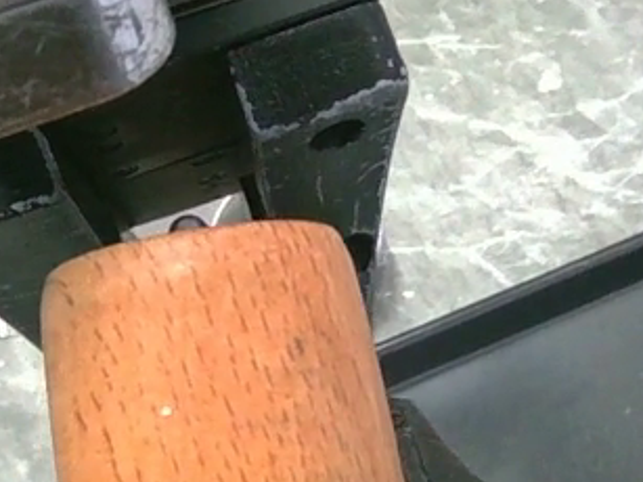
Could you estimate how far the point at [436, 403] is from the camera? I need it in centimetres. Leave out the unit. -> 41.7
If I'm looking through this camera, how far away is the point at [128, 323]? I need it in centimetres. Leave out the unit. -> 8.4
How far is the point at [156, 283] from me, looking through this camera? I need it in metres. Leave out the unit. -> 0.085
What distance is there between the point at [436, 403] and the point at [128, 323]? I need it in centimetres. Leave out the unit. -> 34.7
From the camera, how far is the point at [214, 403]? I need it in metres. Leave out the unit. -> 0.081
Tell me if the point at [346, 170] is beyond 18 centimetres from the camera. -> No.
